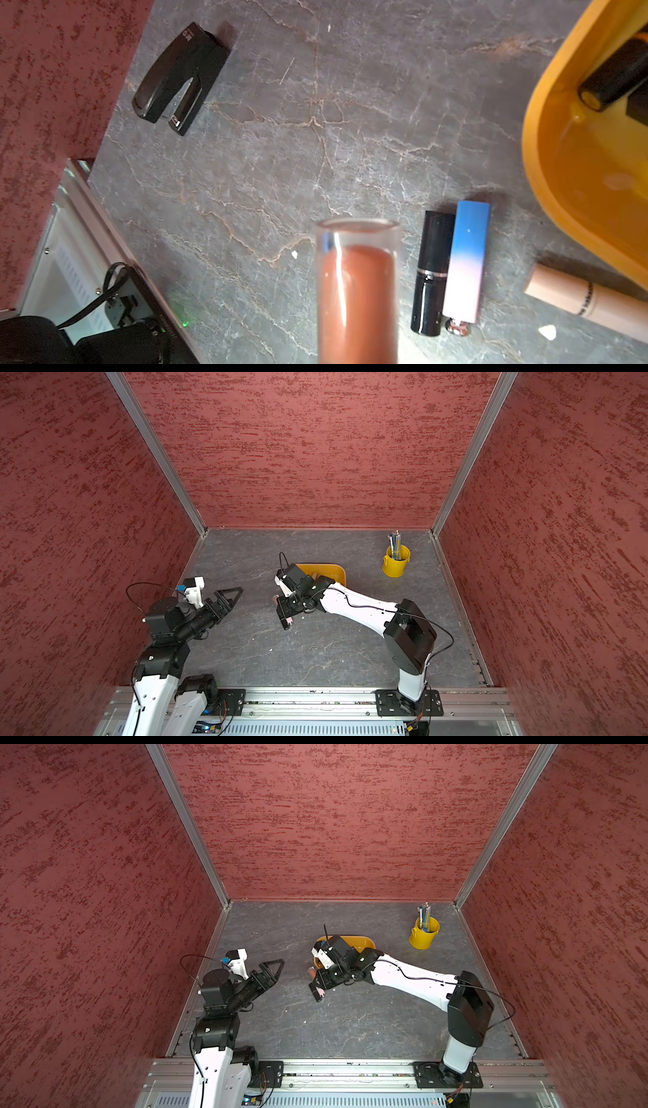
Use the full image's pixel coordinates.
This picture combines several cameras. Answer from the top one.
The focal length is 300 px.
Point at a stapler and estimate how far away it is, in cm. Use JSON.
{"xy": [178, 81], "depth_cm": 29.1}
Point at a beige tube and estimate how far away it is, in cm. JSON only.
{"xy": [603, 306], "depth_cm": 15.6}
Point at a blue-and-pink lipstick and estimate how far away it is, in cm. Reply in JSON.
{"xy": [468, 262], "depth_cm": 18.3}
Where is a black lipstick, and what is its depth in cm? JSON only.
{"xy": [431, 271], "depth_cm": 19.3}
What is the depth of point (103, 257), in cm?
39.6
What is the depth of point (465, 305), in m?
0.18
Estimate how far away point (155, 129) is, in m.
0.35
